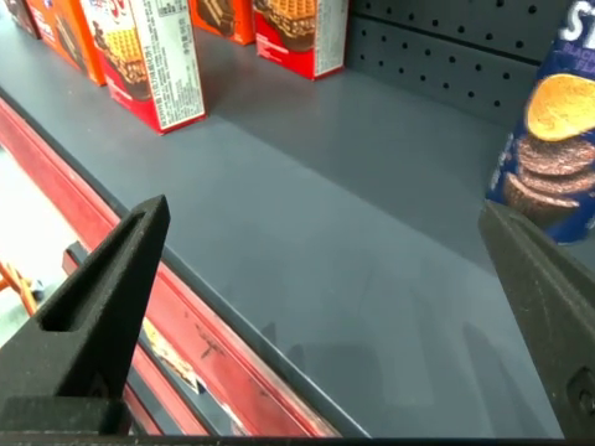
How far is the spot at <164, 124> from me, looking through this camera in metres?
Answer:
About 0.353 m.
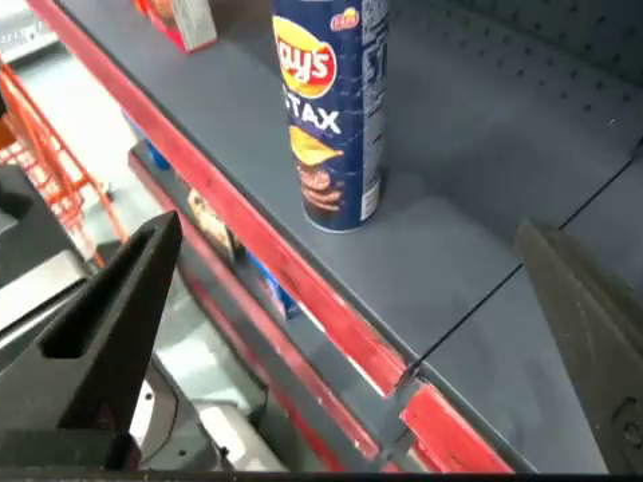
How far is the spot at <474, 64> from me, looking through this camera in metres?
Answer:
About 0.472 m.
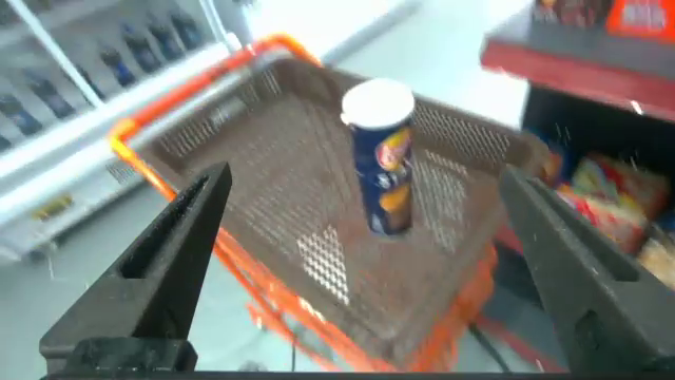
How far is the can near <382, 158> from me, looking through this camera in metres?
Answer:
About 0.363 m.
